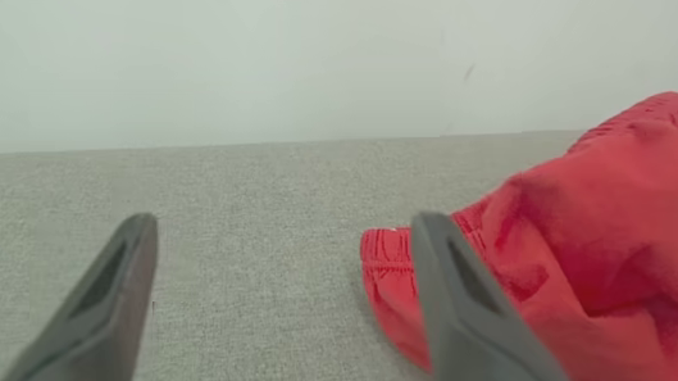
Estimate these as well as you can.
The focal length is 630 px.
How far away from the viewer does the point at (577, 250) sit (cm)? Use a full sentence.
The camera is separated from the point at (577, 250) by 21.5 cm.
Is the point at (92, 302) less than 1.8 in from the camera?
No.
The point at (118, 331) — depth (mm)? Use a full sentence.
The point at (118, 331) is at a depth of 81 mm.
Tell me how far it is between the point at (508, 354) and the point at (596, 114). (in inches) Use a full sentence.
The distance of the point at (508, 354) from the point at (596, 114) is about 25.3 in.
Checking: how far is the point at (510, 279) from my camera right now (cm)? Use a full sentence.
The depth of the point at (510, 279) is 21.5 cm.
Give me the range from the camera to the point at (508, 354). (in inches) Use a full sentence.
Looking through the camera, the point at (508, 354) is about 3.3 in away.
